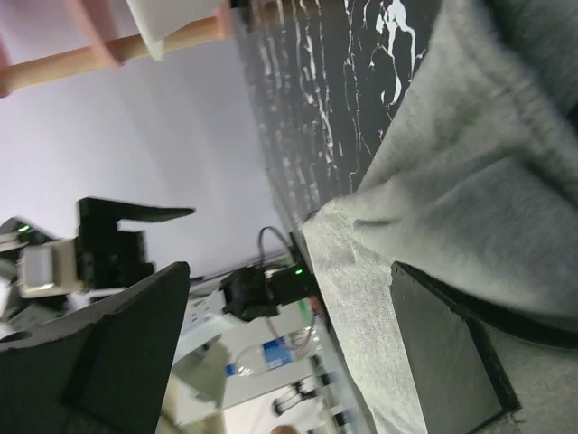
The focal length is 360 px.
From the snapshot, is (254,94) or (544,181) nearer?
(544,181)

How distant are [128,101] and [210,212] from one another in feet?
1.035

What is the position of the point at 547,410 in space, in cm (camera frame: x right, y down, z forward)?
(4.4, 3.3, 6.1)

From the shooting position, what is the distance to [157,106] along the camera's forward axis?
2.233 ft

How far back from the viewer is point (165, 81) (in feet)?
2.160

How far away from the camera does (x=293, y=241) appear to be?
2.296ft

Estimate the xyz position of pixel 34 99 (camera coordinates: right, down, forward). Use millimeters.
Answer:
(-451, -213, 611)

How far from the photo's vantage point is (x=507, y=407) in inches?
2.72

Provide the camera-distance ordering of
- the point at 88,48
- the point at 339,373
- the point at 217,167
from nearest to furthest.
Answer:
the point at 88,48 < the point at 339,373 < the point at 217,167

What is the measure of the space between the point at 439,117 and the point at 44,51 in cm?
69.2

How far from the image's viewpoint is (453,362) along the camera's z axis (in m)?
0.092

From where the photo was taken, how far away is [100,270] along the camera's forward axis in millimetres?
416

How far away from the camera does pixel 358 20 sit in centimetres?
16.4

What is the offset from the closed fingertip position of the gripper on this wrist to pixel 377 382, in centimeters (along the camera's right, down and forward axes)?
(4.9, 7.0, 4.7)

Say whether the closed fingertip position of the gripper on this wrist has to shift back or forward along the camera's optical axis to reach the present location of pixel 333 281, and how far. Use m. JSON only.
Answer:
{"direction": "forward", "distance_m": 0.063}

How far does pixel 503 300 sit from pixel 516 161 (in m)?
0.036

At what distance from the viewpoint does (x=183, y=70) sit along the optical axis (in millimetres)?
656

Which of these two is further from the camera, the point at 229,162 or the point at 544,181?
the point at 229,162

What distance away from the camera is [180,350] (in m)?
0.630

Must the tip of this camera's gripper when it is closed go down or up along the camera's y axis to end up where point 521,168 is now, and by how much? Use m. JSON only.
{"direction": "up", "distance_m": 0.033}

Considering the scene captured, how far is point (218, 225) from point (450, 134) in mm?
834

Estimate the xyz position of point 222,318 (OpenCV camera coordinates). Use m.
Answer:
(-0.119, 0.167, 0.602)

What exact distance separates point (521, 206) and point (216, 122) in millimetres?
715

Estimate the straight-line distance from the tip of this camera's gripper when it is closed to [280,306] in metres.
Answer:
0.489

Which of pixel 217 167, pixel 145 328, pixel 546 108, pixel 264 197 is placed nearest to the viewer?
pixel 546 108

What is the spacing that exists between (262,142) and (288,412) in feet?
10.245

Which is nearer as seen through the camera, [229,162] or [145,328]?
[145,328]
